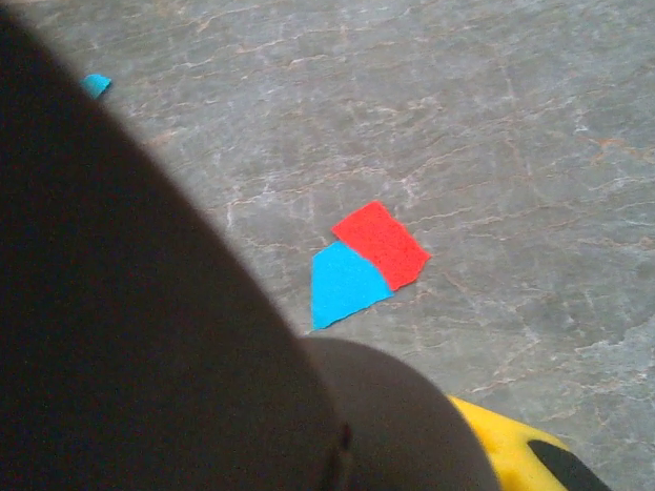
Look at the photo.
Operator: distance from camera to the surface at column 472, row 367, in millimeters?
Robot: 258
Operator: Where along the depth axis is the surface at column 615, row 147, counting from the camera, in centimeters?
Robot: 30.4
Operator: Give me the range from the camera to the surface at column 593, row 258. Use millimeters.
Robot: 273
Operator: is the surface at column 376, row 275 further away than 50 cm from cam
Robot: no
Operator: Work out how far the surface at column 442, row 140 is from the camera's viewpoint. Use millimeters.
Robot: 335
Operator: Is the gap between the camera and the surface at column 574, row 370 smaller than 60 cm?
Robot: yes
